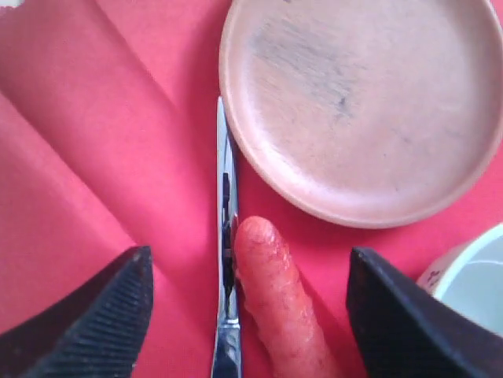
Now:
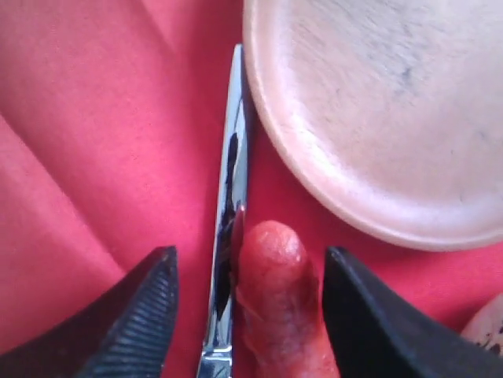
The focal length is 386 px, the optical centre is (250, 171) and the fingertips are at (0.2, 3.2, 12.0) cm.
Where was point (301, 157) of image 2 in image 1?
[271, 170]
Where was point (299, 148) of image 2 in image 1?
[269, 164]
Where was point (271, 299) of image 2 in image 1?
[257, 270]
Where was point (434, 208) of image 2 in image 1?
[375, 197]
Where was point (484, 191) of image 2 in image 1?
[414, 181]
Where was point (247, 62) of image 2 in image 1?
[226, 109]
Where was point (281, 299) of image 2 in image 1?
[264, 269]
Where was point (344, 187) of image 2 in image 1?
[306, 188]
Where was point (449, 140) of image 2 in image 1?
[381, 146]
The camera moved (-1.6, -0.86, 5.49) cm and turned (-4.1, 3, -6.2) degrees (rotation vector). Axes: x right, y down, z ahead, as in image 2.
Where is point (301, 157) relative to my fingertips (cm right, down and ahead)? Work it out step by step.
Match in image 1: (271, 170)
Lens distortion: small
With the camera's turn undone = (271, 170) rotated by (4.1, -3, 6.2) degrees = (252, 144)
Shift in x = 252 - 301 = -49 px
Pixels from centre = 252 - 250 = 2 px
Depth = (focal length · move right - pixels from centre · move ahead) / shift = (386 · (-1.6) - 2 · 5.49) / (-49) = (-617.6 - 10.98) / (-49) = -628.58 / (-49) = 12.8 cm
Right of the camera = (x - centre x) · depth / focal length = (301 - 250) · 12.8 / 386 = 1.7 cm
Down from the camera = (y - centre y) · depth / focal length = (157 - 171) · 12.8 / 386 = -0.5 cm
Offset = (right, down, depth) - fingertips = (1.7, -0.5, 12.8) - (0.2, 3.2, 12.0) = (1.5, -3.7, 0.8) cm
Between the fingers? no
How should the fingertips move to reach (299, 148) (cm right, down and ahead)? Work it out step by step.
Match in image 1: (269, 164)
Lens distortion: small
With the camera's turn undone = (269, 164) rotated by (4.1, -3, 6.2) degrees = (251, 137)
Shift in x = 251 - 299 = -48 px
Pixels from centre = 251 - 250 = 1 px
Depth = (focal length · move right - pixels from centre · move ahead) / shift = (386 · (-1.6) - 1 · 5.49) / (-48) = (-617.6 - 5.49) / (-48) = -623.09 / (-48) = 13.0 cm
Right of the camera = (x - centre x) · depth / focal length = (299 - 250) · 13.0 / 386 = 1.7 cm
Down from the camera = (y - centre y) · depth / focal length = (148 - 171) · 13.0 / 386 = -0.8 cm
Offset = (right, down, depth) - fingertips = (1.7, -0.8, 13.0) - (0.2, 3.2, 12.0) = (1.5, -4.0, 1.0) cm
Between the fingers? no
